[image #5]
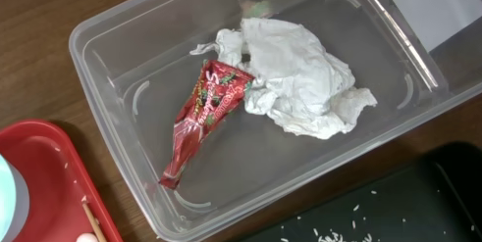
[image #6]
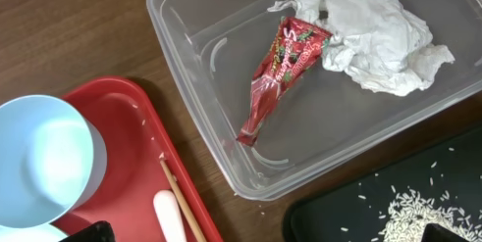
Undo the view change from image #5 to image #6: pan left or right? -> right
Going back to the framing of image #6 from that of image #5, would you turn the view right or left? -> left
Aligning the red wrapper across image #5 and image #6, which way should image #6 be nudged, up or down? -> down
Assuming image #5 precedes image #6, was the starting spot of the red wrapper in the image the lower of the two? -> yes
